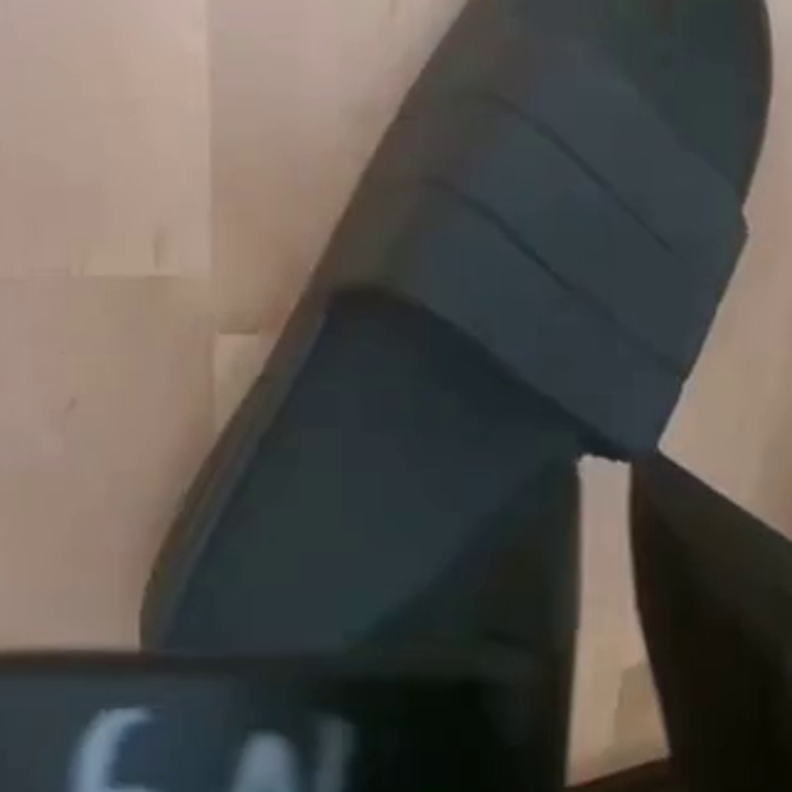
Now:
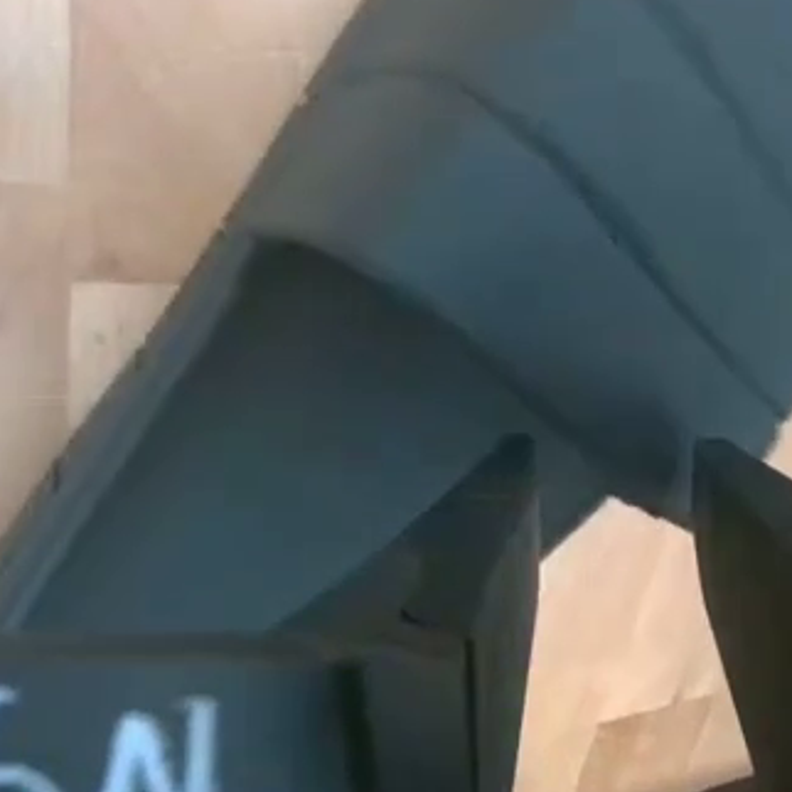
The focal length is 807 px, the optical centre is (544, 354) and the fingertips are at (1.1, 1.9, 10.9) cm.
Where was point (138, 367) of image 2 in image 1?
[264, 383]
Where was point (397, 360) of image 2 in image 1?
[428, 364]
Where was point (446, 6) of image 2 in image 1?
[432, 148]
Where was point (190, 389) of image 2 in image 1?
[294, 404]
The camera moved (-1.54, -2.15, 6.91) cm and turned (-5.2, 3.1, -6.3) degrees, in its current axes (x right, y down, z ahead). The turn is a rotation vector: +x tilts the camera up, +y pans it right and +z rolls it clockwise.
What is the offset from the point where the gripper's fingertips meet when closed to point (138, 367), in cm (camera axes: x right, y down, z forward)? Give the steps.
In image 1: (264, 383)
Lens distortion: small
Corrected for the turn = (264, 383) rotated by (5.2, -3.1, 6.3) degrees = (216, 276)
Parallax in y = 276 - 367 = -91 px
Pixels from centre = 276 - 354 = -78 px
Depth = (focal length × move down - pixels from centre × move ahead) / parallax = (807 × (-2.15) - (-78) × 6.91) / (-91) = (-1735.05 - (-538.98)) / (-91) = -1196.07 / (-91) = 13.1 cm
Right of the camera = (x - centre x) × depth / focal length = (138 - 544) × 13.1 / 807 = -6.6 cm
Down from the camera = (y - centre y) × depth / focal length = (367 - 354) × 13.1 / 807 = 0.2 cm
Offset = (right, down, depth) - fingertips = (-6.6, 0.2, 13.1) - (1.1, 1.9, 10.9) = (-7.7, -1.7, 2.2) cm
Between the fingers? no
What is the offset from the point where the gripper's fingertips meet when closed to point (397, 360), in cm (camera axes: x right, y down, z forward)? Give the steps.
In image 1: (428, 364)
Lens distortion: small
Corrected for the turn = (428, 364) rotated by (5.2, -3.1, 6.3) degrees = (386, 275)
Parallax in y = 275 - 360 = -85 px
Pixels from centre = 275 - 354 = -79 px
Depth = (focal length × move down - pixels from centre × move ahead) / parallax = (807 × (-2.15) - (-79) × 6.91) / (-85) = (-1735.05 - (-545.89)) / (-85) = -1189.16 / (-85) = 14.0 cm
Right of the camera = (x - centre x) × depth / focal length = (397 - 544) × 14.0 / 807 = -2.6 cm
Down from the camera = (y - centre y) × depth / focal length = (360 - 354) × 14.0 / 807 = 0.1 cm
Offset = (right, down, depth) - fingertips = (-2.6, 0.1, 14.0) - (1.1, 1.9, 10.9) = (-3.7, -1.8, 3.1) cm
Between the fingers? no
